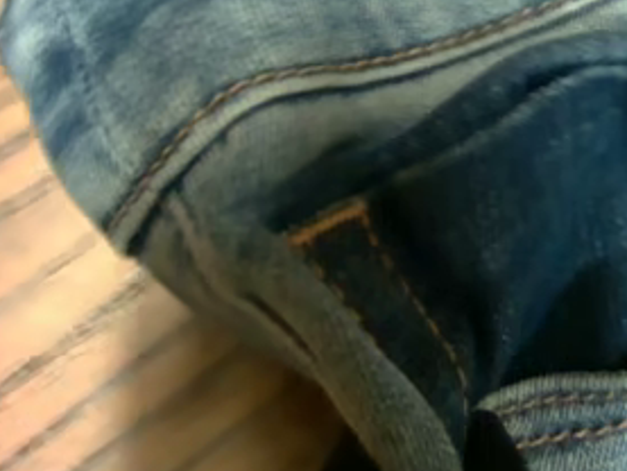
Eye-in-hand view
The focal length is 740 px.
**The jeans at 610,48 is less than 8 centimetres from camera, true?**
no

**The surface at 261,277 is less than 7 centimetres from camera, true?**
no

**The gaping pocket at 610,229 is less than 30 centimetres from camera, true?**
yes

**The surface at 107,116 is less than 9 centimetres from camera, true?**
no

**The surface at 612,469 is less than 23 centimetres from camera, true?**
yes

**The surface at 612,3 is less than 16 centimetres from camera, true?**
yes

**Let me know the depth of the surface at 428,254. A rough figure will do. Say it as you would aloud.**
twelve centimetres

